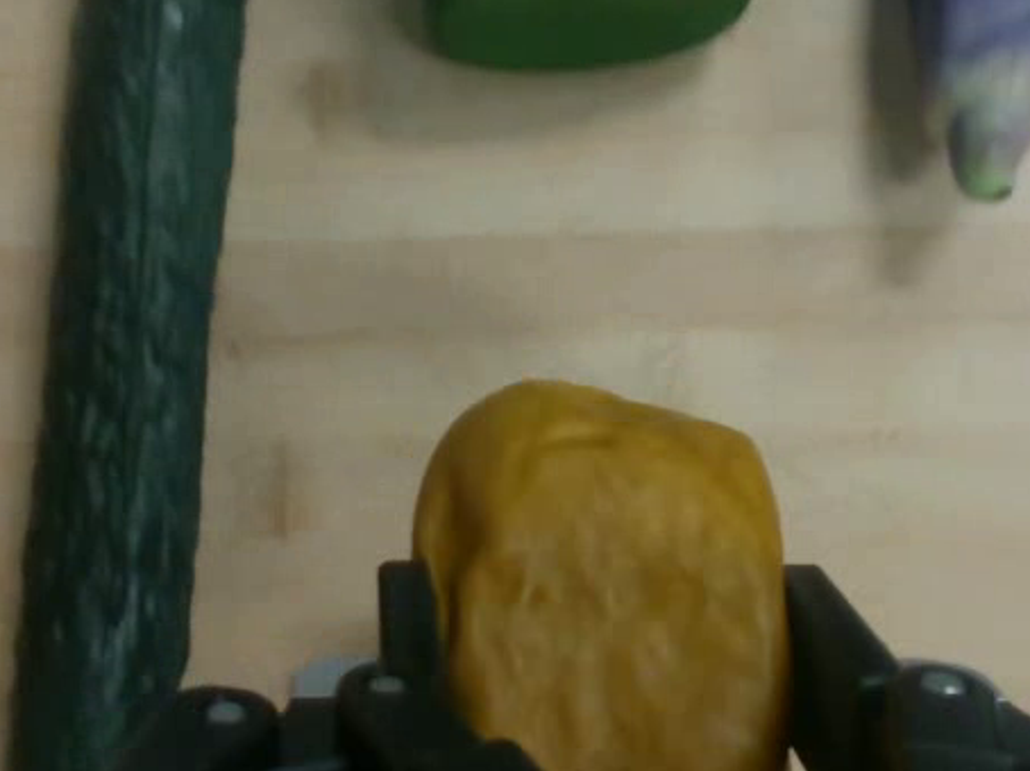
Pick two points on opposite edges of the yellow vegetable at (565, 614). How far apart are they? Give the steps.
Physical size ≈ 4.1 cm
Edges: (442, 616), (784, 611)
Size in pixels = sqrt((784 - 442)^2 + (616 - 611)^2) = 342 px
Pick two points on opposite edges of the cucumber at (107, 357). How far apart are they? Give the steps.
Physical size ≈ 3.3 cm
Edges: (49, 352), (205, 367)
Size in pixels = sqrt((205 - 49)^2 + (367 - 352)^2) = 157 px
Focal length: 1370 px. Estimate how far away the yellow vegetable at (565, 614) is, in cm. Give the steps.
Distance = focal length * physical size / size in pixels = 1370 * 4.1 / 342 = 16.4 cm
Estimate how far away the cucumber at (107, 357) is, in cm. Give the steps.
Distance = focal length * physical size / size in pixels = 1370 * 3.3 / 157 = 28.8 cm
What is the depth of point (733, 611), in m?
0.163
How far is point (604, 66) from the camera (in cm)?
32.7
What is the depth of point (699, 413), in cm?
30.5
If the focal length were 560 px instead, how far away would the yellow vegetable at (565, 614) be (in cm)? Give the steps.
Distance = focal length * physical size / size in pixels = 560 * 4.1 / 342 = 6.7 cm
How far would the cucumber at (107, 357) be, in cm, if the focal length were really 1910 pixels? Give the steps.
Distance = focal length * physical size / size in pixels = 1910 * 3.3 / 157 = 40.1 cm
